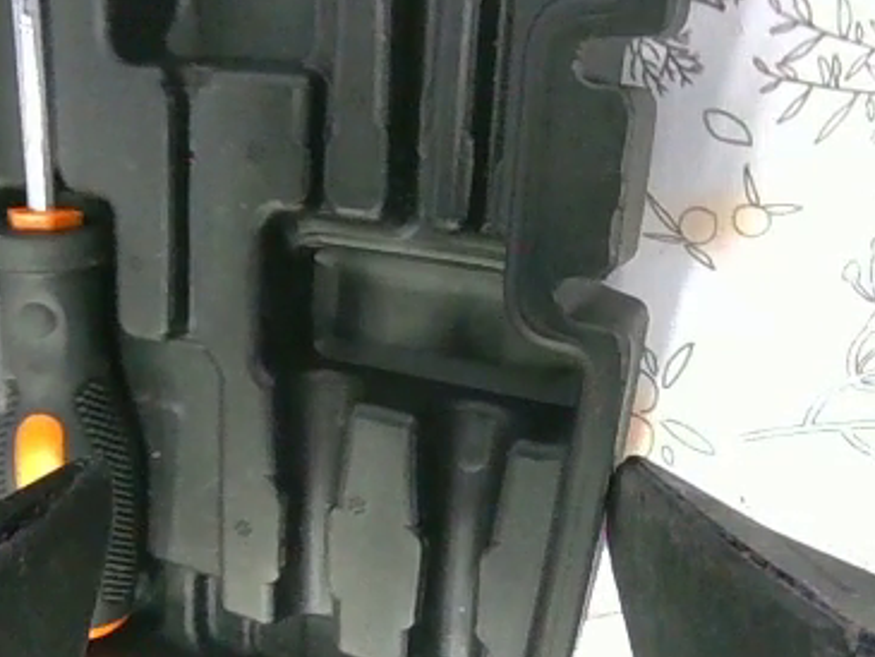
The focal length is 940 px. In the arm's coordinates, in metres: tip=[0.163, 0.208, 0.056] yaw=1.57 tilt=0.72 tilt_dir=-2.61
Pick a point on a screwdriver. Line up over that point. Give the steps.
Screwdriver: at (51, 252)
Going straight down, the gripper lands at: (417, 426)
Offset right in the picture: about -0.075 m
Offset up in the picture: about 0.029 m
Picture right, in the arm's axes = (cos(yaw), sin(yaw)) = (cos(1.57), sin(1.57)) = (0.001, 1.000)
Picture up, in the arm's axes = (-sin(yaw), cos(yaw)) = (-1.000, 0.001)
Move = offset right * picture right + offset up * picture up = -0.075 * (0.001, 1.000) + 0.029 * (-1.000, 0.001) = (-0.029, -0.075) m
New position = tip + move = (0.163, 0.208) + (-0.029, -0.075) = (0.134, 0.133) m
Length of the move = sqrt((-0.029)^2 + (-0.075)^2) = 0.080 m
Lined up to begin with (within 0.02 m)? 0.080 >= 0.02, so no
